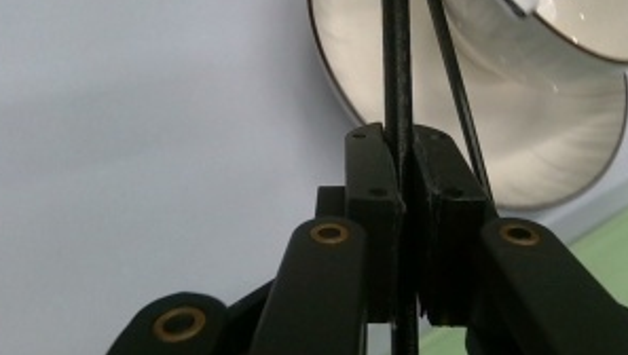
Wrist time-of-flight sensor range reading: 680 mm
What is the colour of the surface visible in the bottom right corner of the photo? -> The surface in that corner is light green.
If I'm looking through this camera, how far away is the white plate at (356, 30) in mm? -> 224mm
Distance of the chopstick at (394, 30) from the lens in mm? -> 95mm
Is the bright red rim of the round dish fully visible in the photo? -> The dish's rim is dark, not bright red.
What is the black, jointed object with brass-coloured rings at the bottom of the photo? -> A gripper.
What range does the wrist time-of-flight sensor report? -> 680 mm.
